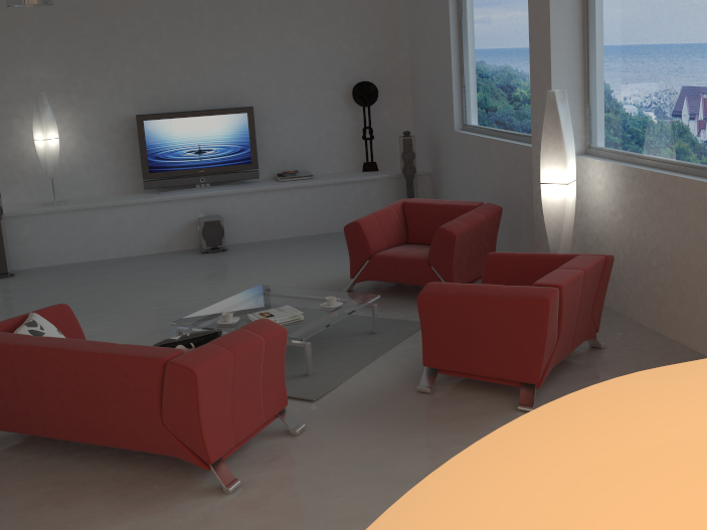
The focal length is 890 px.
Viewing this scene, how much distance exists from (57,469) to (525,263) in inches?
129

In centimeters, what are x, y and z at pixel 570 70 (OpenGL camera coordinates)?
(180, 161, -725)

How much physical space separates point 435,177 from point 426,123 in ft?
2.28

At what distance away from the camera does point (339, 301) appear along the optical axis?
689cm

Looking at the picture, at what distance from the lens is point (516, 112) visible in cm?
872

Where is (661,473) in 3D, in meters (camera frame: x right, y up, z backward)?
(0.34, -0.23, -0.98)

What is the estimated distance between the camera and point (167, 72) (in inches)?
416

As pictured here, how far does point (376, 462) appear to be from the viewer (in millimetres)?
4868

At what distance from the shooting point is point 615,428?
3.56 ft

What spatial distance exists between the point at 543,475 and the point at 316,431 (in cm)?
434

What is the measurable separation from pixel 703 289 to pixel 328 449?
2791mm

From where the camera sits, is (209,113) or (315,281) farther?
(209,113)

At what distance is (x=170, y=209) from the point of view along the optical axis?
10.3 metres

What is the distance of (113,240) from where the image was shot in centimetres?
1025

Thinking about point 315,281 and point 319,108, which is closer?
point 315,281

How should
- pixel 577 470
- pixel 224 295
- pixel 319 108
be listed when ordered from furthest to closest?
pixel 319 108
pixel 224 295
pixel 577 470

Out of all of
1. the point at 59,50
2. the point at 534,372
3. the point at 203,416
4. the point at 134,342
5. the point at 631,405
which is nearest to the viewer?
the point at 631,405

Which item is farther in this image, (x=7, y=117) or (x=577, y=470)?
(x=7, y=117)

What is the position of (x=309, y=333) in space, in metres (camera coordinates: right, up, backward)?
(-0.30, -0.47, -6.17)

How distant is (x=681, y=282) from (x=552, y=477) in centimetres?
554

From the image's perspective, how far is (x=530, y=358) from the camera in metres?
5.36

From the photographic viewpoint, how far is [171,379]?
4.52 metres

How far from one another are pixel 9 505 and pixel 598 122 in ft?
16.8
